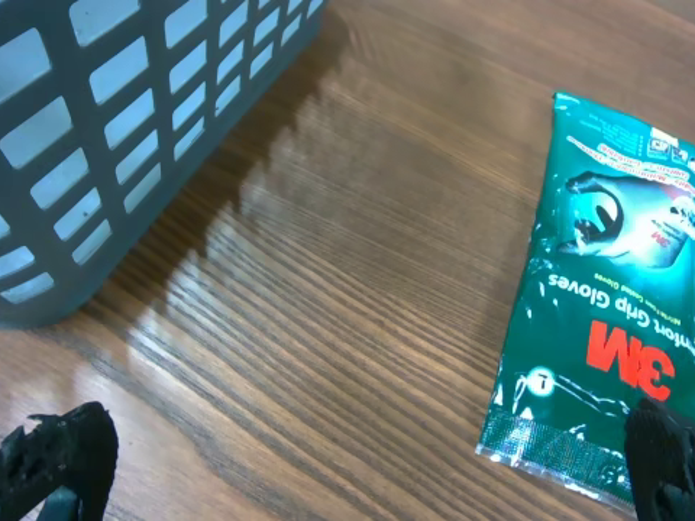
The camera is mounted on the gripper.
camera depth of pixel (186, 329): 24.7 cm
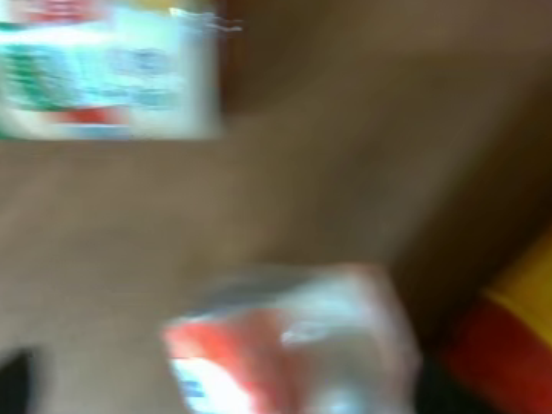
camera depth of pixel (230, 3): 17.6 cm
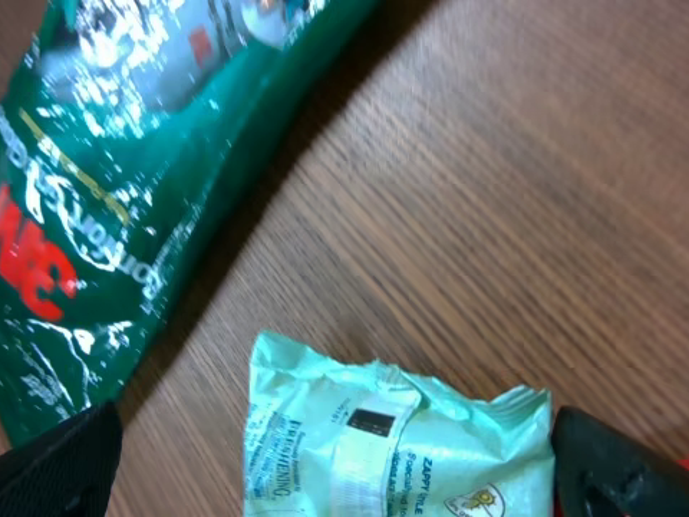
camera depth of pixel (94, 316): 16.4 cm
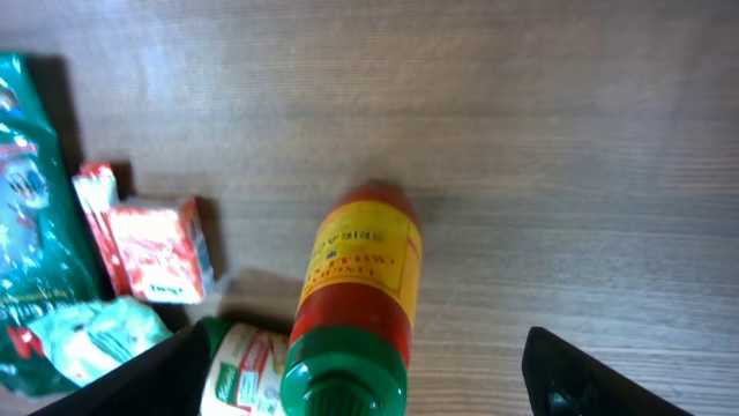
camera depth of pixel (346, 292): 13.7 cm
